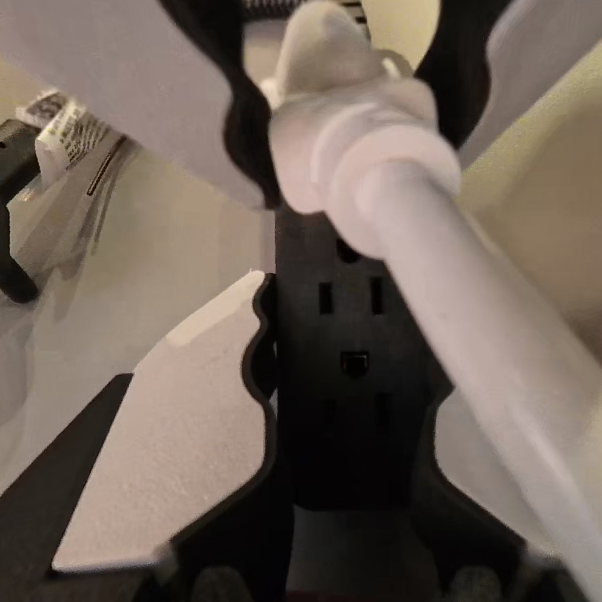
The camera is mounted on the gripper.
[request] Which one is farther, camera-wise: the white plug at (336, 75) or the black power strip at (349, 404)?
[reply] the black power strip
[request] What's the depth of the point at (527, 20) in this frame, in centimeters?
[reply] roughly 4.7 centimeters
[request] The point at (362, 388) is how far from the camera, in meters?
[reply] roughly 0.110 meters
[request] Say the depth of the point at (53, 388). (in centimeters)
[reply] roughly 15.2 centimeters
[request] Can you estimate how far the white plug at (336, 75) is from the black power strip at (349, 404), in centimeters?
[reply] roughly 6.9 centimeters
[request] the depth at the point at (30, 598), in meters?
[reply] roughly 0.060 meters
